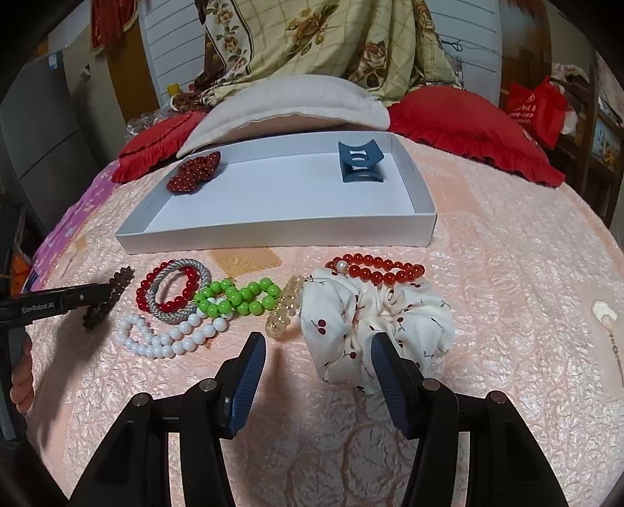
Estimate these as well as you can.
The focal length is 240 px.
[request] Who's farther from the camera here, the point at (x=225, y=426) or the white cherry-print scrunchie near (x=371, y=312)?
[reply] Between the point at (x=225, y=426) and the white cherry-print scrunchie near (x=371, y=312), the more distant from the lens is the white cherry-print scrunchie near (x=371, y=312).
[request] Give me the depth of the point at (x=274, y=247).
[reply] From the lens, the point at (x=274, y=247) is about 201 mm away.
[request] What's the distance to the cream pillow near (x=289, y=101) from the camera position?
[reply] In this image, the depth of the cream pillow near (x=289, y=101) is roughly 335 mm.
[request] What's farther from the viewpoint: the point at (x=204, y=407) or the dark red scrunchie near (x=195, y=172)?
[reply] Of the two, the point at (x=204, y=407) and the dark red scrunchie near (x=195, y=172), the farther is the dark red scrunchie near (x=195, y=172).
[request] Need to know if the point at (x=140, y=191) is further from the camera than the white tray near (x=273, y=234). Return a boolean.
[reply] True
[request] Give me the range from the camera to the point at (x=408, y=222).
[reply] Along the camera's viewing axis, the point at (x=408, y=222) is 167 mm out.
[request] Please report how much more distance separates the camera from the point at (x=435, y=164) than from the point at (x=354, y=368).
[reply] With the point at (x=354, y=368) set to zero depth, the point at (x=435, y=164) sits at 169 mm.
